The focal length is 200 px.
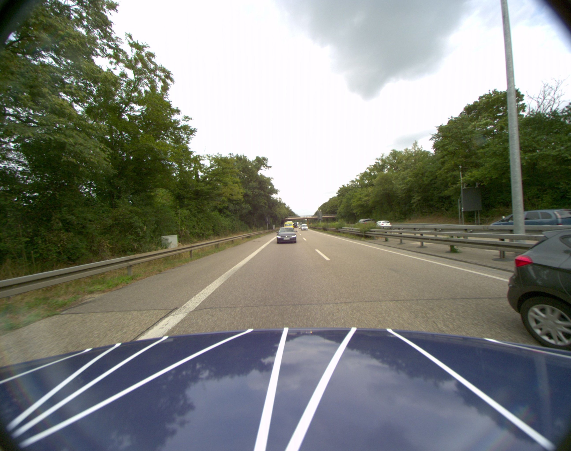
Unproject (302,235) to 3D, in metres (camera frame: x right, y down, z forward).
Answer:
(1.70, 0.85, 21.02)

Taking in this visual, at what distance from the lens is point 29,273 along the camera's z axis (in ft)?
20.9

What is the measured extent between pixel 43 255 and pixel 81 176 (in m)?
2.78

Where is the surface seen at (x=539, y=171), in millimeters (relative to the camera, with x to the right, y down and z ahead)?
(24694, -5466, 19587)

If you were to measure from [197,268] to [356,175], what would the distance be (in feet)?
260

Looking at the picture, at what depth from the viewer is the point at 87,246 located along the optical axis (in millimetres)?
7966

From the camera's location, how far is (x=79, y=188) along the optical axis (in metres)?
6.63

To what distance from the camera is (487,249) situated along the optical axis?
2980mm

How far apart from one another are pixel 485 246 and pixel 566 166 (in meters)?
27.3

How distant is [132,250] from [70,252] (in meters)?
4.13

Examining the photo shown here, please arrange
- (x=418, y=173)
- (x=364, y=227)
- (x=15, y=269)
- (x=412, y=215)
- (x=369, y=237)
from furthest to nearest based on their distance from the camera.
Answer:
(x=412, y=215)
(x=418, y=173)
(x=364, y=227)
(x=369, y=237)
(x=15, y=269)

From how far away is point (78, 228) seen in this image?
24.5 feet

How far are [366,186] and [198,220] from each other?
58.9 meters

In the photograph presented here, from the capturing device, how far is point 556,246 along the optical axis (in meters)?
2.86

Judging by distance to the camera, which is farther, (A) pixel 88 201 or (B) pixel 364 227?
(B) pixel 364 227

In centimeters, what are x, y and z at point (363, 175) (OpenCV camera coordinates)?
(2801, -1880, 7268)

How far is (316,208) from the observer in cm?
5593

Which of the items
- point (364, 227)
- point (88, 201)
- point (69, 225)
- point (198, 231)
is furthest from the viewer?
point (198, 231)

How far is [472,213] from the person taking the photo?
26997 millimetres

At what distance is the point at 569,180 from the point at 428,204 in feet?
61.9

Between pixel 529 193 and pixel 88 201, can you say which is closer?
pixel 88 201

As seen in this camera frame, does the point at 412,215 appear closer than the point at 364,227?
No

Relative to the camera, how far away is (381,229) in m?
17.6
